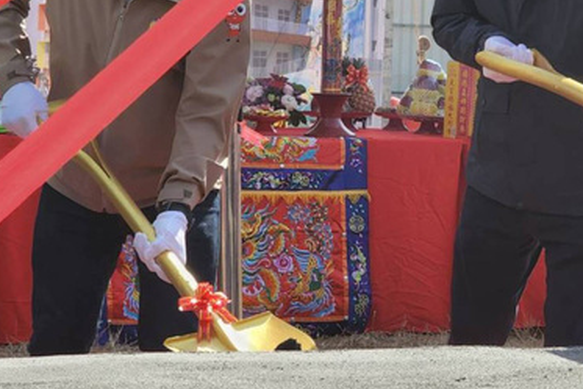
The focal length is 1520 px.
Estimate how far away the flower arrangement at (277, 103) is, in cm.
563.7
